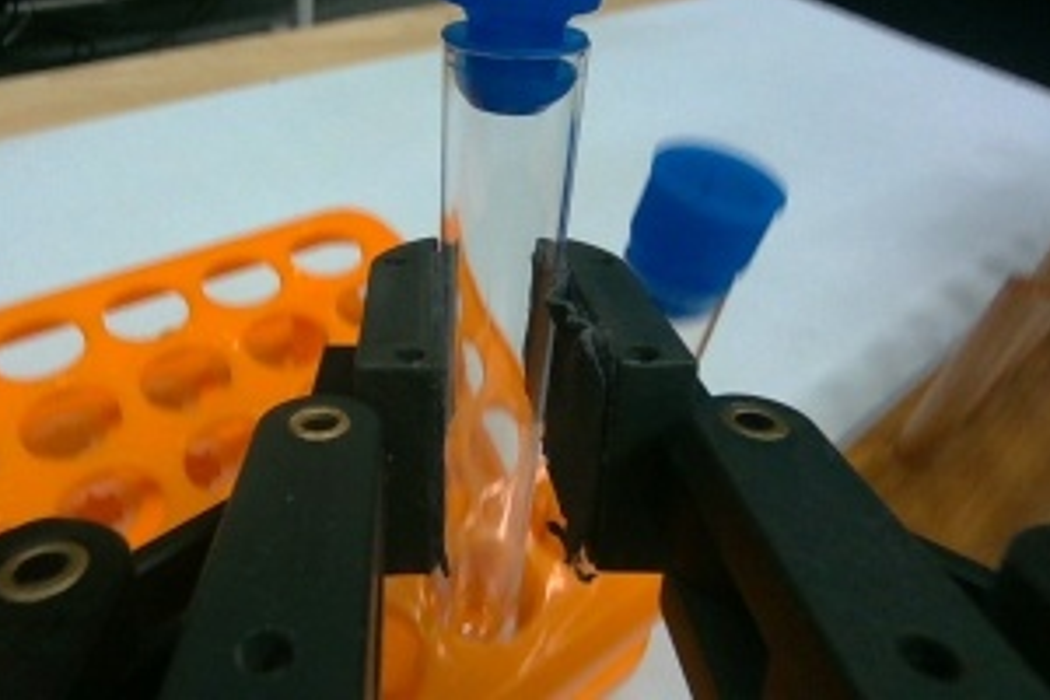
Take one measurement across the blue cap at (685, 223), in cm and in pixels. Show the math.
Actual size ≈ 1.4 cm
Edges: (641, 196), (746, 260)
Size in pixels = √((746 − 641)² + (260 − 196)²) = 123 px
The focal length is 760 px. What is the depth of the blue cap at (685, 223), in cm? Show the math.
Distance = focal length × actual size ÷ size in pixels = 760 × 1.4 ÷ 123 = 8.7 cm
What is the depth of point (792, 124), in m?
0.383
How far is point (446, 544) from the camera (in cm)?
9.2
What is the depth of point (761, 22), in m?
0.496
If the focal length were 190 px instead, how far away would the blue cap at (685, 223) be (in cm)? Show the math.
Distance = focal length × actual size ÷ size in pixels = 190 × 1.4 ÷ 123 = 2.2 cm
